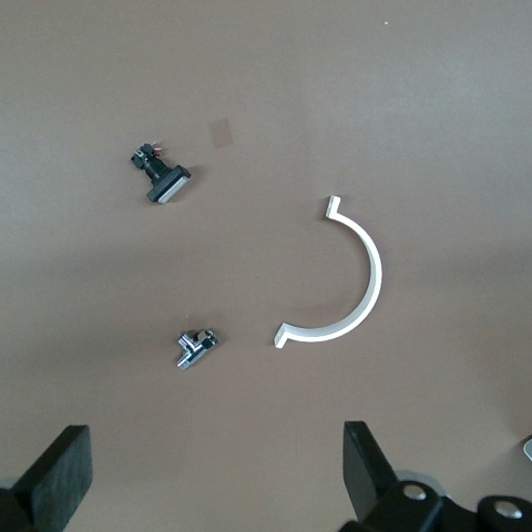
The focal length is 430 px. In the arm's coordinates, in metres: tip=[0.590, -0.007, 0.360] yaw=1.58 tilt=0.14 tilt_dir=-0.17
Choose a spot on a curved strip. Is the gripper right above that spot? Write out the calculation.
Curved strip: at (288, 331)
Going straight down, the gripper lands at: (244, 254)
Error right in the image ~ 0.052 m
Error up in the image ~ -0.095 m
Image right, in the arm's axes = (cos(yaw), sin(yaw)) = (cos(1.58), sin(1.58)) = (-0.009, 1.000)
Image up, in the arm's axes = (-sin(yaw), cos(yaw)) = (-1.000, -0.009)
Move = error right * image right + error up * image up = 0.052 * (-0.009, 1.000) + (-0.095) * (-1.000, -0.009) = (0.095, 0.053) m
New position = tip + move = (0.590, -0.007) + (0.095, 0.053) = (0.685, 0.046) m
Length of the move = sqrt(0.095**2 + 0.053**2) = 0.109 m
Lined up (within 0.02 m)? 0.109 >= 0.02, so no
